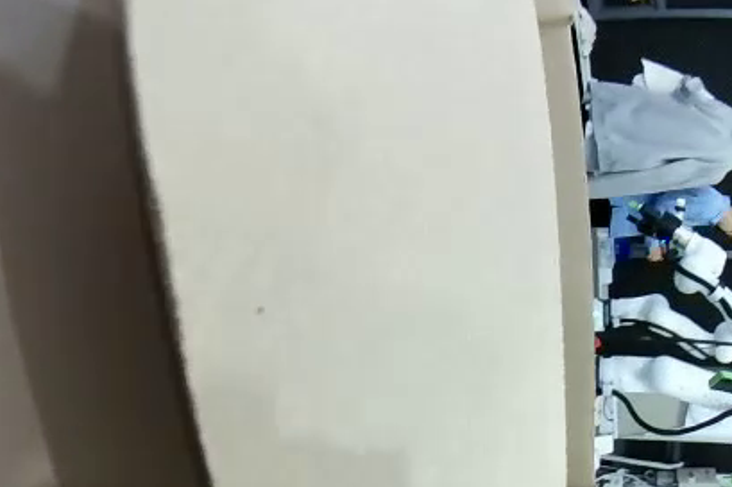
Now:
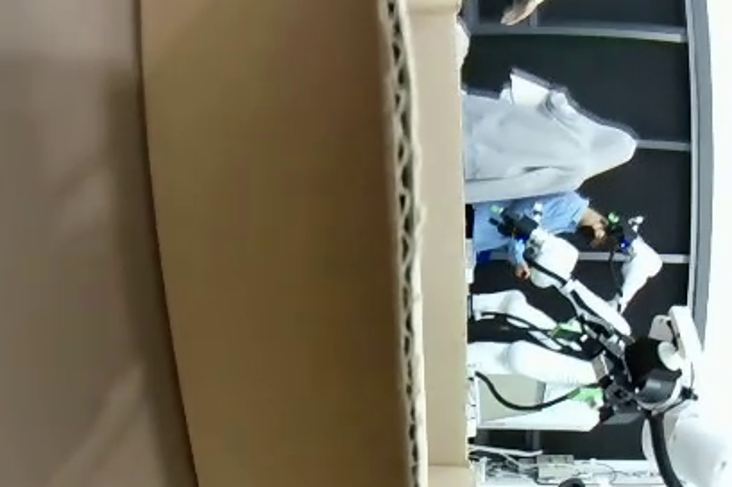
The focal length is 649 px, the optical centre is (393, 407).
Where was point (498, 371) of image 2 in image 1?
[637, 389]
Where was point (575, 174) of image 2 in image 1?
[717, 166]
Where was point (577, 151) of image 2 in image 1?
[718, 141]
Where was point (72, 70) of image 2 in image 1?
out of view
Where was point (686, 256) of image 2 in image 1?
out of view
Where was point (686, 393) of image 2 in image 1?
out of view
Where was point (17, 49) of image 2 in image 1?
out of view
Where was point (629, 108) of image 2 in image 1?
out of view
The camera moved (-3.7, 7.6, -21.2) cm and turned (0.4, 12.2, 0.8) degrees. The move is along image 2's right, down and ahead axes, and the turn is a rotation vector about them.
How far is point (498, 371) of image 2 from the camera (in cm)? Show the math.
Match in image 1: (637, 389)
Lens distortion: too large to triangulate
Depth ≈ 226.0 cm
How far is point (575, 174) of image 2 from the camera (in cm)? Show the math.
Match in image 1: (717, 166)
Lens distortion: too large to triangulate
Depth ≈ 298.4 cm
